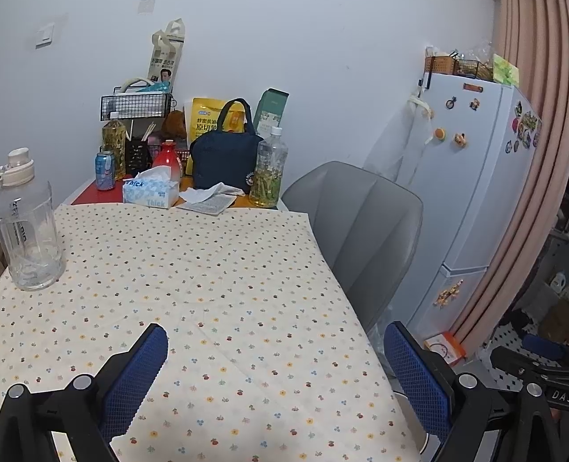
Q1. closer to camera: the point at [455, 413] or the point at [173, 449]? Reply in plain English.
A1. Of the point at [455, 413] and the point at [173, 449], the camera is closer to the point at [455, 413].

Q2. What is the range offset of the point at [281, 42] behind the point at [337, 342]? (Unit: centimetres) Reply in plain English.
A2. From the camera, the point at [281, 42] is more distant than the point at [337, 342] by 54.8 cm.

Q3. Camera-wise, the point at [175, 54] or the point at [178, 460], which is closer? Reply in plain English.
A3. Of the point at [175, 54] and the point at [178, 460], nearest the camera position is the point at [178, 460].

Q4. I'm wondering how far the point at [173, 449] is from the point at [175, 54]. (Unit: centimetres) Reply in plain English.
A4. Taking depth into account, the point at [175, 54] and the point at [173, 449] are 108.1 cm apart.

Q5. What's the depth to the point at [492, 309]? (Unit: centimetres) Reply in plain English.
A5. The point at [492, 309] has a depth from the camera of 114.5 cm.

